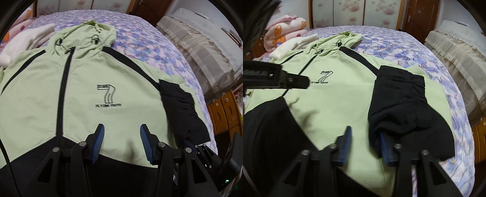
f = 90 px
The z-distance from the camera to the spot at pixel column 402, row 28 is 1690 mm.
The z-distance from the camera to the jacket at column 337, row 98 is 165 mm.
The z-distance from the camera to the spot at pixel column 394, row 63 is 270 mm.
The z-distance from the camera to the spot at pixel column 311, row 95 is 170 mm.
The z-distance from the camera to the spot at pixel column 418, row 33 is 1654 mm.
